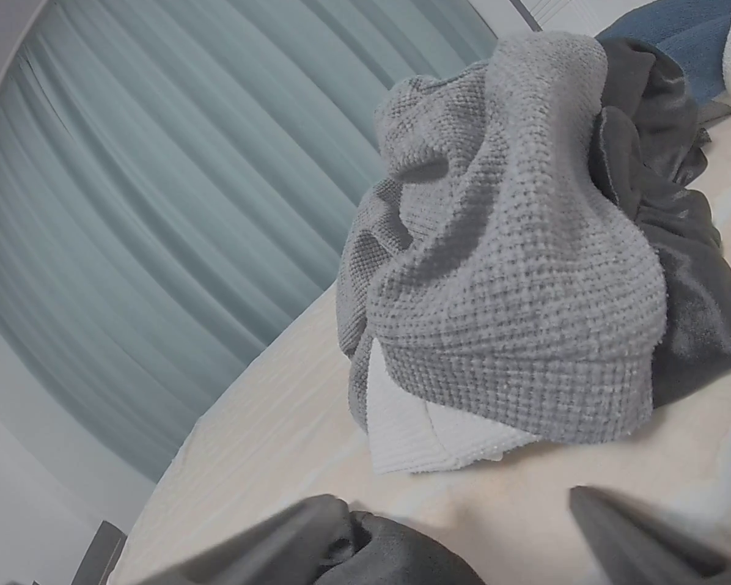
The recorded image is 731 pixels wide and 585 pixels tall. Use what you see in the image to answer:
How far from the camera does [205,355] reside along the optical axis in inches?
63.90

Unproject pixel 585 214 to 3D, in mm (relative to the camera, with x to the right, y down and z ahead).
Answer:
(57, -23, 70)

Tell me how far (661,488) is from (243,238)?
154.1 centimetres

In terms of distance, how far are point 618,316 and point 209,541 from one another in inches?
15.30

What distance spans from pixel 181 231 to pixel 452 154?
1.626 metres

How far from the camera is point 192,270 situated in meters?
1.486

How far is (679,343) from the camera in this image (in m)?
0.059

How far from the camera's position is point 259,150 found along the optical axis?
1307mm

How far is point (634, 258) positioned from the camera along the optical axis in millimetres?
63

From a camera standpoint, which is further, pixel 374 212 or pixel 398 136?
pixel 374 212

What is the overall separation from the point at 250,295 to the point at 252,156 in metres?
0.613

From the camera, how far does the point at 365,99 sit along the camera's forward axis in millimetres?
1223

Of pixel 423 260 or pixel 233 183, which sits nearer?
pixel 423 260

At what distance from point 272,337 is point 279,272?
326 millimetres

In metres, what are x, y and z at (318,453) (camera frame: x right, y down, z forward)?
(-0.040, 0.121, 0.226)

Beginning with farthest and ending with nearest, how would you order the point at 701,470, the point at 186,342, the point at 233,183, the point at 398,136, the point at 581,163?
the point at 186,342 → the point at 233,183 → the point at 398,136 → the point at 581,163 → the point at 701,470

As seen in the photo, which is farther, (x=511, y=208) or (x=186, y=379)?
(x=186, y=379)

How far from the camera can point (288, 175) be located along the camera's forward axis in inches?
52.52

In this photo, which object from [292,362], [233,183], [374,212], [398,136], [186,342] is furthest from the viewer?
[186,342]

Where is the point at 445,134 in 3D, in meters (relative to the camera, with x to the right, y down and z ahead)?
(0.024, -0.053, 0.098)

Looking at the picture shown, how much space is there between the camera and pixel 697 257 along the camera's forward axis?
2.45 inches

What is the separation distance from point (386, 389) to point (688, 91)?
0.245 metres

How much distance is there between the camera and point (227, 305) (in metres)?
1.528
